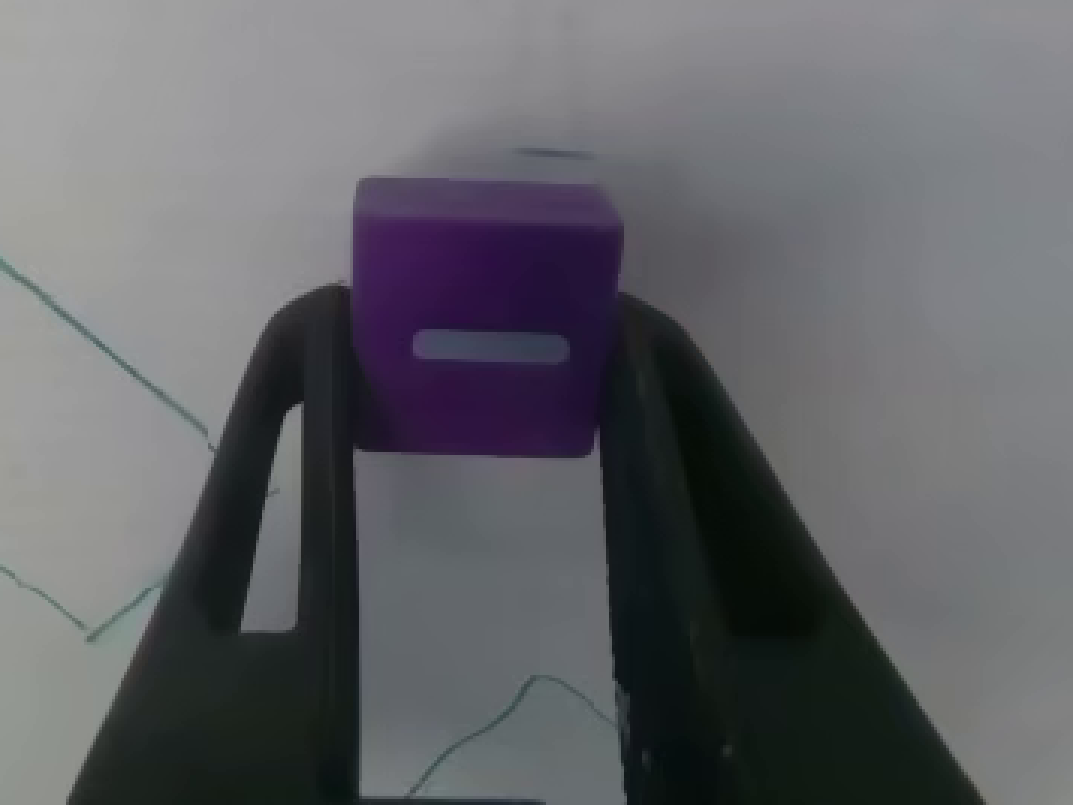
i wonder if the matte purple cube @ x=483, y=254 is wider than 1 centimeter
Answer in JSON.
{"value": true}
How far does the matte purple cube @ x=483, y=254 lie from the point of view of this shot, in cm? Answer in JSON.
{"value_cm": 10.8}
